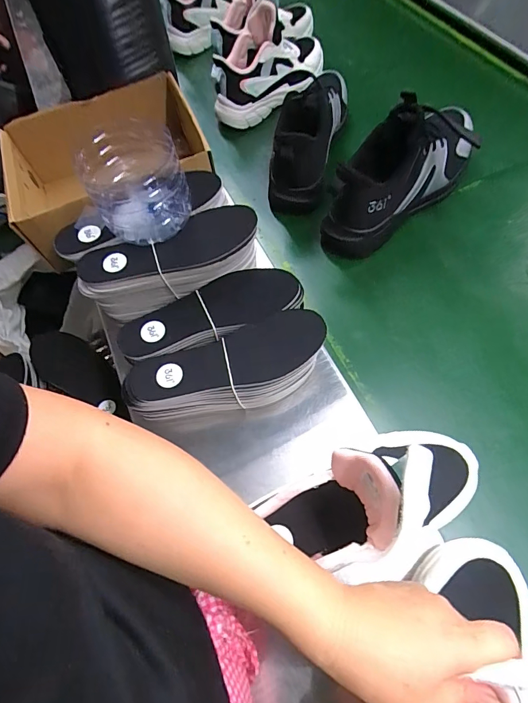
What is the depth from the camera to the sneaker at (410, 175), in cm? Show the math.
Opposite edges: (456, 107), (331, 254)
Real size across the line of sight ≈ 25.2 cm
Apparent size = sqrt((456 - 331)^2 + (254 - 107)^2) = 193 px
Focal length ≈ 390 px
Distance from the camera = focal length * real size / apparent size = 390 * 25.2 / 193 = 50.9 cm
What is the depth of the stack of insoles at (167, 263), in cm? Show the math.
Opposite edges: (79, 291), (257, 227)
Real size across the line of sight ≈ 22.5 cm
Apparent size = sqrt((257 - 79)^2 + (291 - 227)^2) = 189 px
Distance from the camera = focal length * real size / apparent size = 390 * 22.5 / 189 = 46.4 cm
